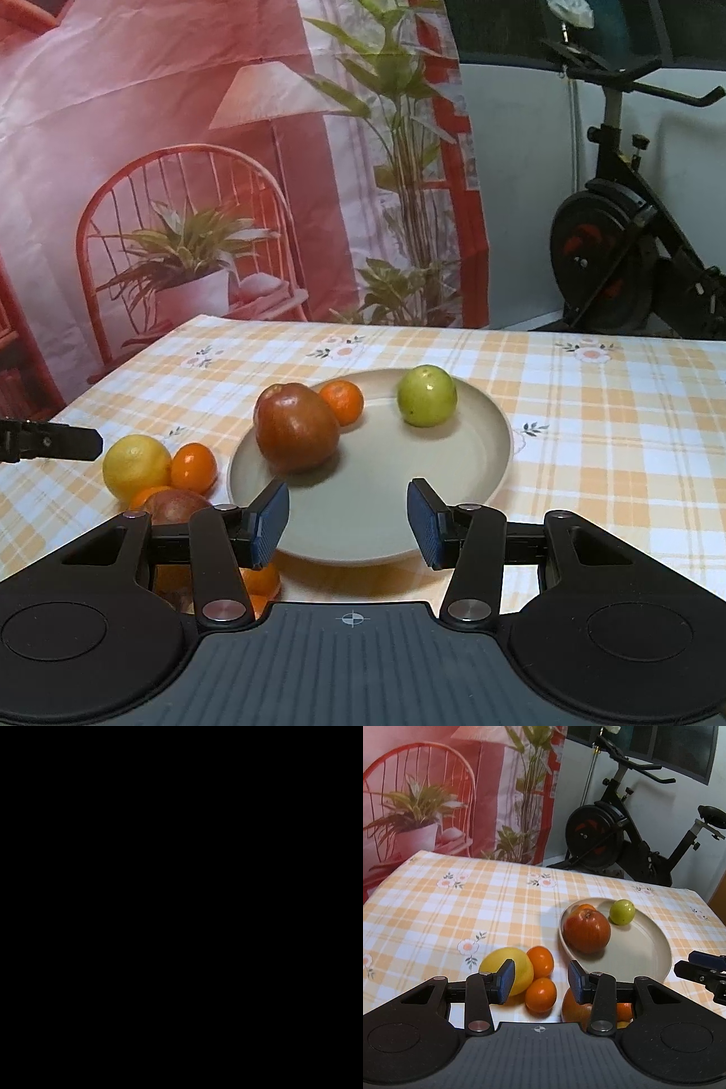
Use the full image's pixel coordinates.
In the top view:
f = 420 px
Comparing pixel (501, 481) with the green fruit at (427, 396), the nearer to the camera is pixel (501, 481).
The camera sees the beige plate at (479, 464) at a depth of 10.6 inches.
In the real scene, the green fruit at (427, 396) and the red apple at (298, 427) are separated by 3.8 inches, point to point.
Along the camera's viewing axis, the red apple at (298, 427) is 10.8 inches out.
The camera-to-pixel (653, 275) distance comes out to 38.4 inches.
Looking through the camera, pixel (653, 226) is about 36.2 inches away.
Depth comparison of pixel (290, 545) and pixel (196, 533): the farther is pixel (290, 545).
